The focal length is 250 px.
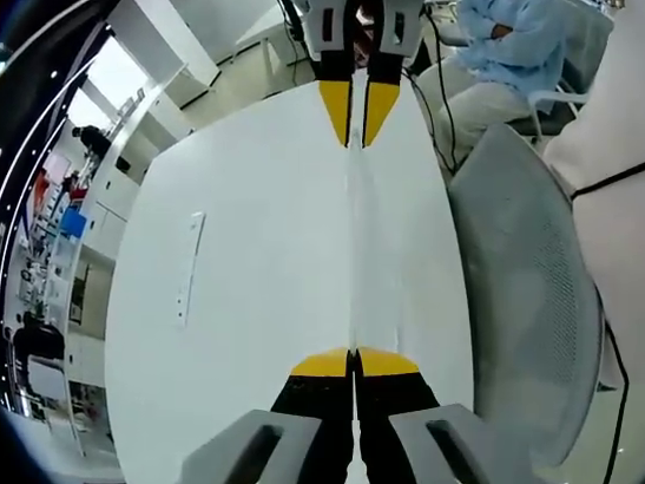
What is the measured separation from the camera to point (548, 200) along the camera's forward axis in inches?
7.53

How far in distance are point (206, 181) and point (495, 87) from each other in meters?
0.99

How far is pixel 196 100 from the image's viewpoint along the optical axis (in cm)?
328.8

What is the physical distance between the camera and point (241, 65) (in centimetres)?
322.2

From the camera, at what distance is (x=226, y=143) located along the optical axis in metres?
0.72

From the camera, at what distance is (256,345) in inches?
16.28

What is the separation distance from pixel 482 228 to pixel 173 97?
179.65 inches

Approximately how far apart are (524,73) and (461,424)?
96.5 centimetres

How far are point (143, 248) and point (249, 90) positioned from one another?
8.557ft

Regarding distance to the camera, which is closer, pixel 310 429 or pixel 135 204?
pixel 310 429

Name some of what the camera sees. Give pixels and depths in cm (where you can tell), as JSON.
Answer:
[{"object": "slim white strip", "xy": [186, 267], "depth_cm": 56.5}, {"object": "grey mesh chair", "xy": [520, 290]}, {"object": "clear plastic zip bag", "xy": [353, 243]}, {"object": "white table", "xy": [237, 290], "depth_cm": 47.5}]

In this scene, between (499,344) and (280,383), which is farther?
(280,383)

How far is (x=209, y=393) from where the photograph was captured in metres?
0.41

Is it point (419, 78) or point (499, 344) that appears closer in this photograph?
point (499, 344)

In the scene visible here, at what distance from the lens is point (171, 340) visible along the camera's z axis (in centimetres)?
49.9

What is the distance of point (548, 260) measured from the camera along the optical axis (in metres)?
0.20

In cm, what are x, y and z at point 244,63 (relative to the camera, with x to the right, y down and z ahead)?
(-137.5, -288.6, 320.1)

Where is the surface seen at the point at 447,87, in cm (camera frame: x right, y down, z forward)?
(46.9, -59.6, 74.3)
